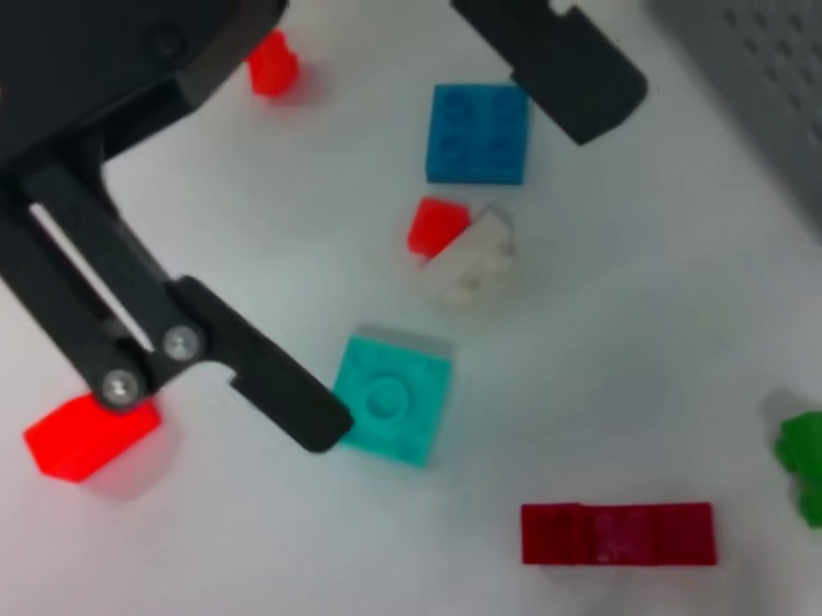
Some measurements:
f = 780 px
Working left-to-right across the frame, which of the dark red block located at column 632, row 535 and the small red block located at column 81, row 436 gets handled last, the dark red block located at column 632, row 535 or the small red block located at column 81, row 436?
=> The dark red block.
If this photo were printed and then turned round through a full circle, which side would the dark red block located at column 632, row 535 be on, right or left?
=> Right.
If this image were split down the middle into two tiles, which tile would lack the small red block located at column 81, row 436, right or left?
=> Right.
